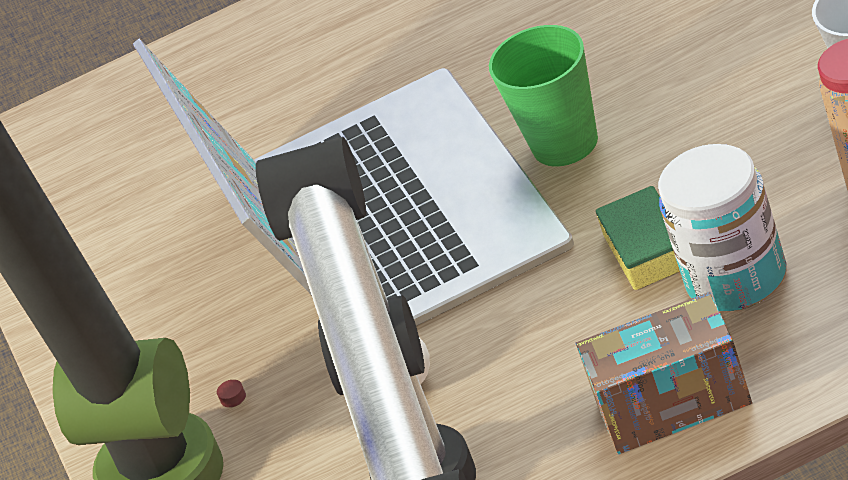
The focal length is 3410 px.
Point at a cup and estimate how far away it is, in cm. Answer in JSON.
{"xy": [548, 92], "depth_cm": 303.5}
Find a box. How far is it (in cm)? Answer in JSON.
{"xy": [664, 372], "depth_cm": 276.9}
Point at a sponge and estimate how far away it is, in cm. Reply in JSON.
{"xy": [639, 237], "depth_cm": 295.5}
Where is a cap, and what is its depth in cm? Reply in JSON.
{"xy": [231, 393], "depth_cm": 298.7}
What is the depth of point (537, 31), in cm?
309.4
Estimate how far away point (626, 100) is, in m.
3.150
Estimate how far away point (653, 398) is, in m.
2.783
